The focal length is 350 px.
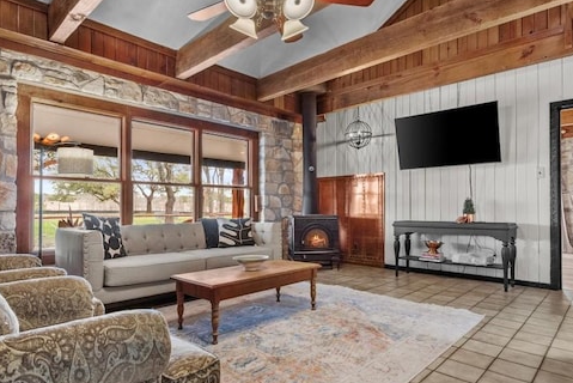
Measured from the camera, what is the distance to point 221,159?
551 centimetres

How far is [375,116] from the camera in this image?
5.98 meters

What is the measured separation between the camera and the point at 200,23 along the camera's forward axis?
13.8 feet

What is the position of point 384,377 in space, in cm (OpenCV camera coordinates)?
(59, 111, 205)

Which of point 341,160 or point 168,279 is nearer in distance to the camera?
point 168,279

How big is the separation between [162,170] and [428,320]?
3669 millimetres

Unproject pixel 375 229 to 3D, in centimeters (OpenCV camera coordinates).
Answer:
(148, 64, 585)

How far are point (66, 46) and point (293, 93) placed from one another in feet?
11.2

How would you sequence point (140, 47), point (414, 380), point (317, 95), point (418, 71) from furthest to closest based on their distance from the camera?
point (317, 95)
point (418, 71)
point (140, 47)
point (414, 380)

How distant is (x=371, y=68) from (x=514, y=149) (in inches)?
90.9

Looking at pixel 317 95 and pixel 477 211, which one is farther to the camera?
pixel 317 95

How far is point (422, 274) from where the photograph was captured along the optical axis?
16.7 ft

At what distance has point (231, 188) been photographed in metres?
5.56

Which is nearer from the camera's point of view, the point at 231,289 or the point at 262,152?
the point at 231,289

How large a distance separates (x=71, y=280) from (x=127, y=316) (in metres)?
0.90

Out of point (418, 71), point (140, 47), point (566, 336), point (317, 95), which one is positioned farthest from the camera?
point (317, 95)

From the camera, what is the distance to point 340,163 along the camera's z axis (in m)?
6.40

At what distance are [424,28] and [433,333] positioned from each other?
2969mm

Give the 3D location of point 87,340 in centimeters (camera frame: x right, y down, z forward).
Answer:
(-51, 39, 91)

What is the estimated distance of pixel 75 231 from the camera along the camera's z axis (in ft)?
10.8

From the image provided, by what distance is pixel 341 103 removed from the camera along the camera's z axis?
5.98m

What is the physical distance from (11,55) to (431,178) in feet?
17.1

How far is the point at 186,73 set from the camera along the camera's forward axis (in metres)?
4.36
